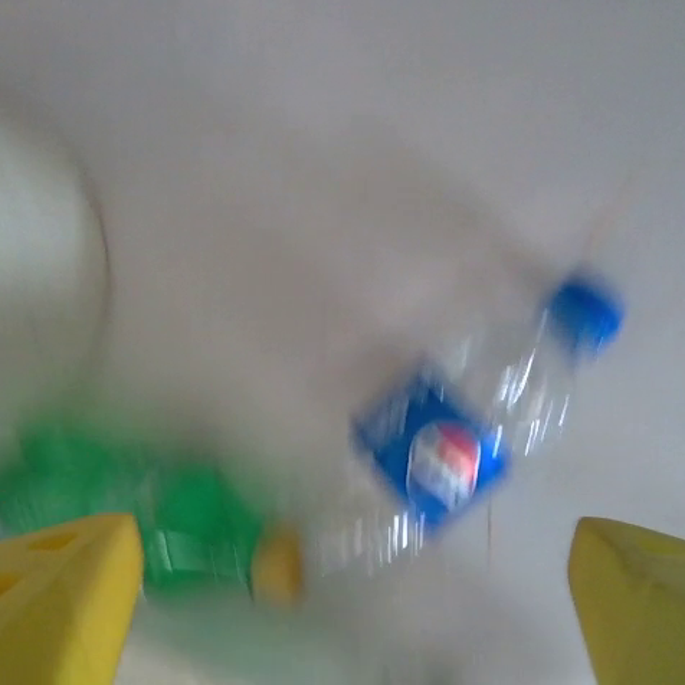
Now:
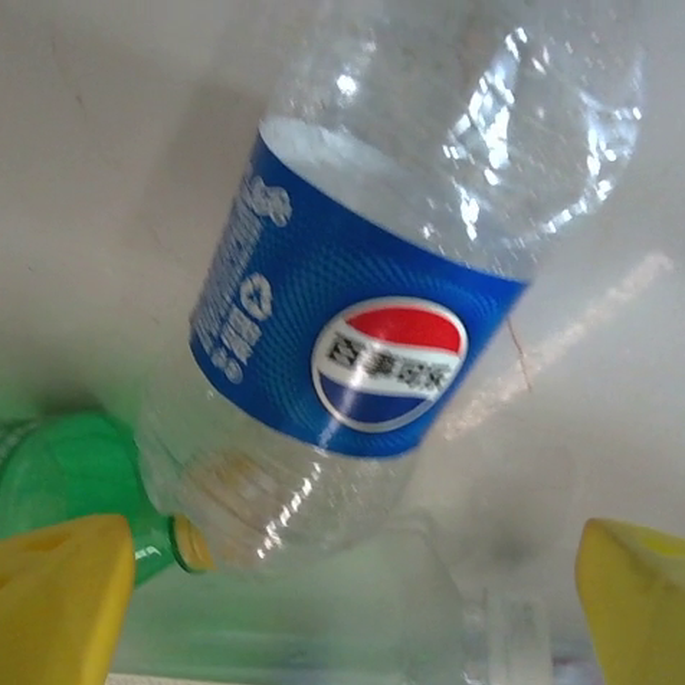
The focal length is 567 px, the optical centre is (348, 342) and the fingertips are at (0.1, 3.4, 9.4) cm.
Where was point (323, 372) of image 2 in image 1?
[416, 444]
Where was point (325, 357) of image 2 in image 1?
[420, 438]
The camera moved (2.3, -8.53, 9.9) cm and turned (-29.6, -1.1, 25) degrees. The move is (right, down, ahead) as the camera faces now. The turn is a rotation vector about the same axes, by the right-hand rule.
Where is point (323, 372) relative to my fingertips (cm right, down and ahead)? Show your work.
Match in image 1: (416, 444)
Lens distortion: small
Corrected for the turn = (416, 444) rotated by (29.6, 1.1, -25) degrees = (403, 107)
Disparity in y = 107 - 372 = -265 px
Pixels from centre = 107 - 342 = -235 px
Depth = (focal length * move down - pixels from centre * move ahead) / disparity = (567 * (-8.53) - (-235) * 9.9) / (-265) = (-4836.51 - (-2326.5)) / (-265) = -2510.01 / (-265) = 9.5 cm
Right of the camera = (x - centre x) * depth / focal length = (323 - 348) * 9.5 / 567 = -0.4 cm
Down from the camera = (y - centre y) * depth / focal length = (372 - 342) * 9.5 / 567 = 0.5 cm
Offset = (right, down, depth) - fingertips = (-0.4, 0.5, 9.5) - (0.1, 3.4, 9.4) = (-0.5, -2.9, 0.1) cm
Would closing now pinch that exact spot? no
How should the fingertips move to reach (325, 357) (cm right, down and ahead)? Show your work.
Match in image 1: (420, 438)
Lens distortion: small
Corrected for the turn = (420, 438) rotated by (29.6, 1.1, -25) degrees = (405, 99)
Disparity in y = 99 - 357 = -258 px
Pixels from centre = 99 - 342 = -243 px
Depth = (focal length * move down - pixels from centre * move ahead) / disparity = (567 * (-8.53) - (-243) * 9.9) / (-258) = (-4836.51 - (-2405.7)) / (-258) = -2430.81 / (-258) = 9.4 cm
Right of the camera = (x - centre x) * depth / focal length = (325 - 348) * 9.4 / 567 = -0.4 cm
Down from the camera = (y - centre y) * depth / focal length = (357 - 342) * 9.4 / 567 = 0.2 cm
Offset = (right, down, depth) - fingertips = (-0.4, 0.2, 9.4) - (0.1, 3.4, 9.4) = (-0.5, -3.2, 0.0) cm
Would closing now pinch that exact spot? no
